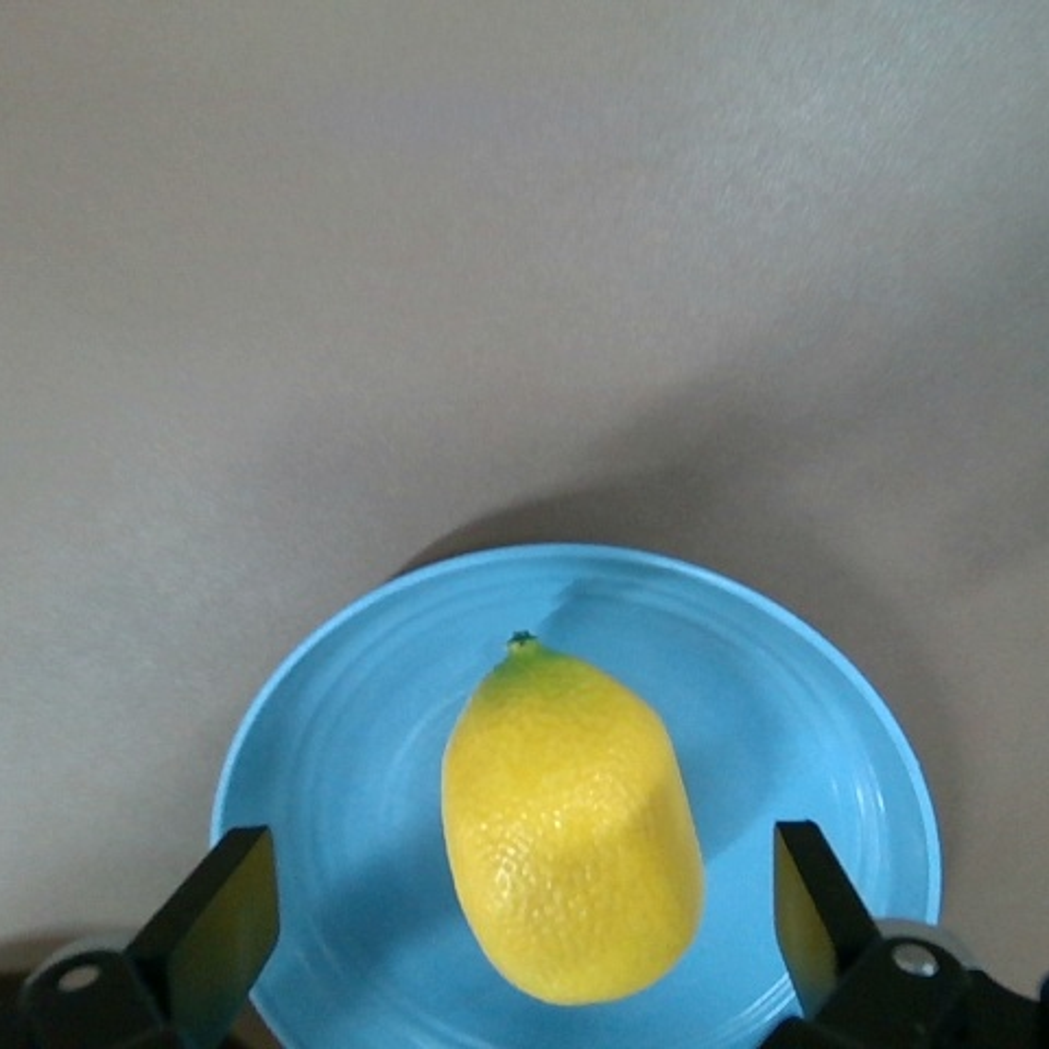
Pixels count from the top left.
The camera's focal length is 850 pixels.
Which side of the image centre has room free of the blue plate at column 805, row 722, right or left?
left
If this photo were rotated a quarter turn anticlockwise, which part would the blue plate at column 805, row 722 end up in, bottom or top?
top
